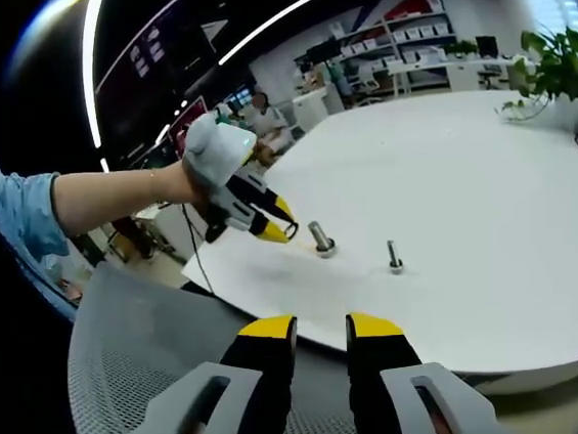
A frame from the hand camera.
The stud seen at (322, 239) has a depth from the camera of 35.5 centimetres.
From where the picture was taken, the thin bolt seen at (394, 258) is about 26.2 centimetres away.
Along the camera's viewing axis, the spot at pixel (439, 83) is 326.0 centimetres out.
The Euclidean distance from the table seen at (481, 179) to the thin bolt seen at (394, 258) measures 27.1 centimetres.
